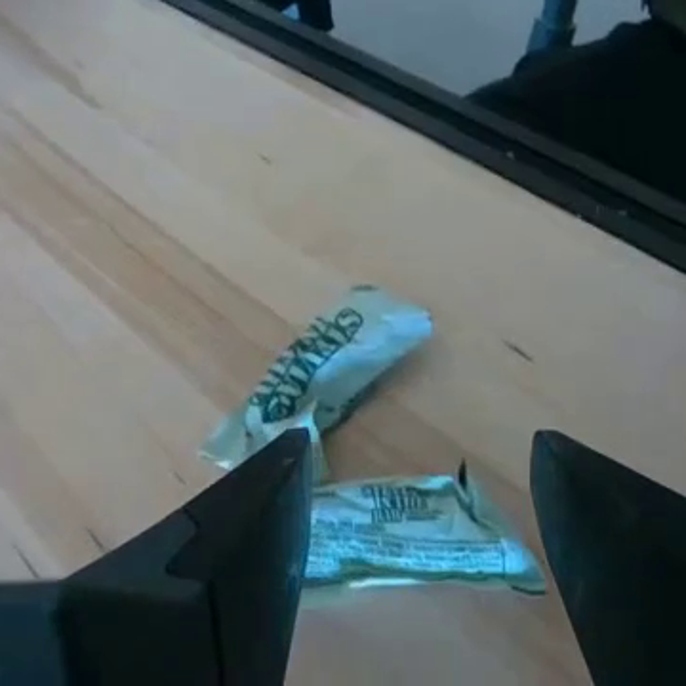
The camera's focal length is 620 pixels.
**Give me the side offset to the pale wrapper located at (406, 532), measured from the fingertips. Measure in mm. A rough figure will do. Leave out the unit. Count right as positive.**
-3

